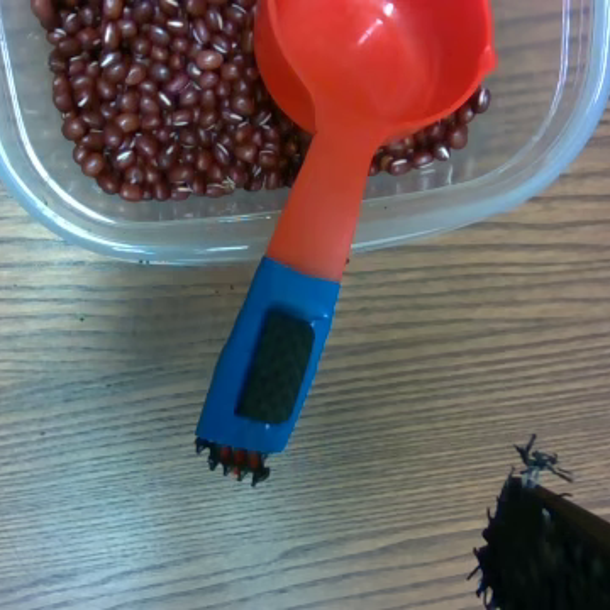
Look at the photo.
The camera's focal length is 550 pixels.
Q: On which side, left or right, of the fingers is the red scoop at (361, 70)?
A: right
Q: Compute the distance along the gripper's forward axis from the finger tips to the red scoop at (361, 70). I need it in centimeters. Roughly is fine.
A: 8
